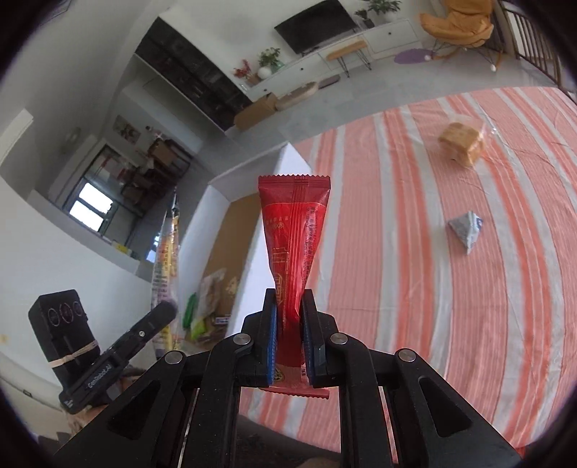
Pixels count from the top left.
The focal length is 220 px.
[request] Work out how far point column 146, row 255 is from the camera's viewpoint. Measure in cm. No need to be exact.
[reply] 282 cm.
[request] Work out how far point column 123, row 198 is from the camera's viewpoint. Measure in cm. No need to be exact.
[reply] 411 cm.
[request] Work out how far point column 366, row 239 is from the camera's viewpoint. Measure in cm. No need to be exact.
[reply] 35 cm.
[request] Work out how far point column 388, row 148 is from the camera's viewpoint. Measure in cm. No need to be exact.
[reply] 41 cm.
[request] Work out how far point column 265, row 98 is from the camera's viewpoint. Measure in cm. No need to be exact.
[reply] 240 cm.
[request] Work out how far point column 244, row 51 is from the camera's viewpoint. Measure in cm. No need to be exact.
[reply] 210 cm.
